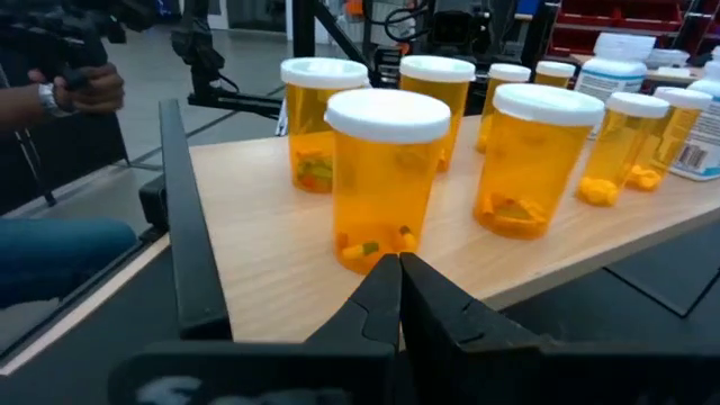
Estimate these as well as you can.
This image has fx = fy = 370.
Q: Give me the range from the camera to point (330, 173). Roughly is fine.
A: In this image, the depth of point (330, 173) is roughly 200 mm.
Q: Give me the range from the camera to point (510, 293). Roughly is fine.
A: In this image, the depth of point (510, 293) is roughly 148 mm.
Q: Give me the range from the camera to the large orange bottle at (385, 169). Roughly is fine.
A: In this image, the depth of the large orange bottle at (385, 169) is roughly 125 mm.
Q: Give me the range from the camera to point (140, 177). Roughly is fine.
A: In this image, the depth of point (140, 177) is roughly 2324 mm.
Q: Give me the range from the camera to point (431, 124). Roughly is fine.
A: In this image, the depth of point (431, 124) is roughly 118 mm.
